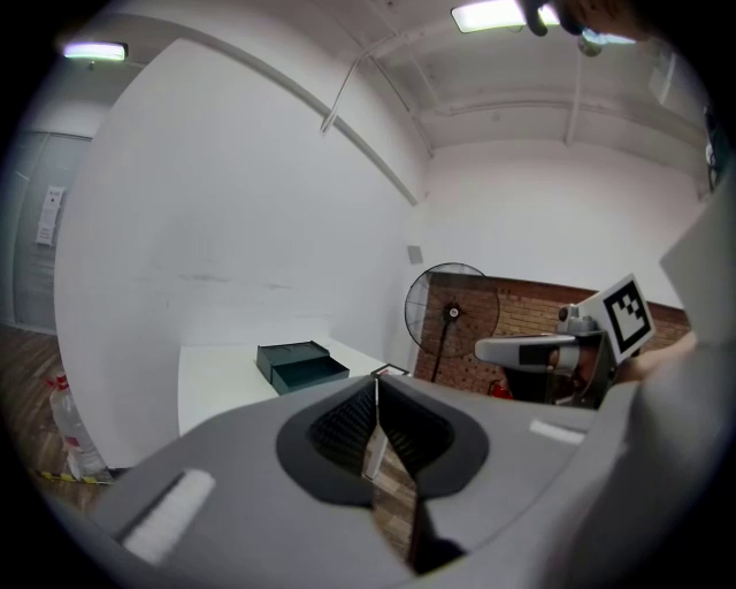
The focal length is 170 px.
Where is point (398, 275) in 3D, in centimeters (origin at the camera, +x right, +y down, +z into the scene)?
(27.8, -18.2, 167.2)

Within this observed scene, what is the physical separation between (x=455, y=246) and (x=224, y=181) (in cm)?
182.4

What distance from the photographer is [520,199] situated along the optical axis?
1290mm

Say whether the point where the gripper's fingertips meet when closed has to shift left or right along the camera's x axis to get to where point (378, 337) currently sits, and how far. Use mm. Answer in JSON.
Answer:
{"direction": "right", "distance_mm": 73}

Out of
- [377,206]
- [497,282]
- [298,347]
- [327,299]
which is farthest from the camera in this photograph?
[497,282]

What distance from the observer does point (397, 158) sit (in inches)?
51.94

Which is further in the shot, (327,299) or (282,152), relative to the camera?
(327,299)

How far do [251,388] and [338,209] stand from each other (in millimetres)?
1006

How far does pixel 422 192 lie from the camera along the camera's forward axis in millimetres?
1788

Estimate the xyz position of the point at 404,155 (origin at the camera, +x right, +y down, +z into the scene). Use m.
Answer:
(0.333, -1.346, 1.409)

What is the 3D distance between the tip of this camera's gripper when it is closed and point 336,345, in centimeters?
89.9

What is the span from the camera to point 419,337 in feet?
4.958

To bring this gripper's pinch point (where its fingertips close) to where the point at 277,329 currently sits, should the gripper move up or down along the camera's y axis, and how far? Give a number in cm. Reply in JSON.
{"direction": "down", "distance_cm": 12.7}

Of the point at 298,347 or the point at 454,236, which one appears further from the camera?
the point at 454,236

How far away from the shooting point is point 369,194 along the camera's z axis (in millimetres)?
1199

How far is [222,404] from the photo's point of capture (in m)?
0.313

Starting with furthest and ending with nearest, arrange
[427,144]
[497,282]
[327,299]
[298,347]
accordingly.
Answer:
[427,144]
[497,282]
[327,299]
[298,347]

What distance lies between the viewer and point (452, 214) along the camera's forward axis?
5.449 feet

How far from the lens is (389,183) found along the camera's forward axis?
137.6 cm

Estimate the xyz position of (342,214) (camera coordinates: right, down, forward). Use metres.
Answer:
(-0.176, -0.503, 1.030)

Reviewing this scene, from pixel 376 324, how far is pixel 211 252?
4.099ft

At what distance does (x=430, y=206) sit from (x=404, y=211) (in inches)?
17.17

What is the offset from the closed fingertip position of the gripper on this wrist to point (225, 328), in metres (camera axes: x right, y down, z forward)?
(-0.627, 0.095, 0.504)

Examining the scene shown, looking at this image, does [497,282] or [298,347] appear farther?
[497,282]

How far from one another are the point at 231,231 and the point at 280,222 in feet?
0.751

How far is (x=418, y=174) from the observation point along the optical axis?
1671 mm

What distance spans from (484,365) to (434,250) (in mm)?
1302
